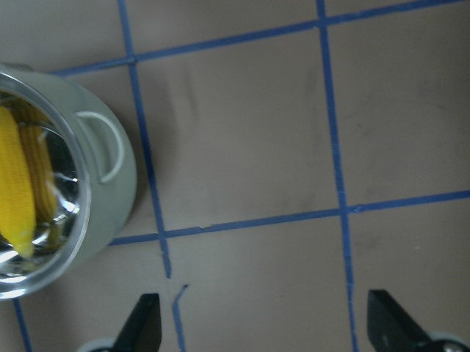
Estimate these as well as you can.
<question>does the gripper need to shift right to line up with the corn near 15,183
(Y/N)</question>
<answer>N</answer>
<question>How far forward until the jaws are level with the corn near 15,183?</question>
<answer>225 mm</answer>
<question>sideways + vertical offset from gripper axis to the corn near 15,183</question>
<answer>265 mm left, 27 mm up</answer>
